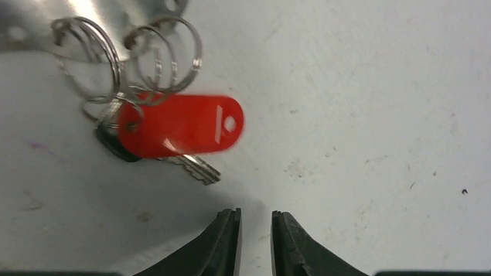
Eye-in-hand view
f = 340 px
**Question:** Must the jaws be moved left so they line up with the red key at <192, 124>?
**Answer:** yep

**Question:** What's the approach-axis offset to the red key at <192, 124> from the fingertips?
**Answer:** 1.0 cm

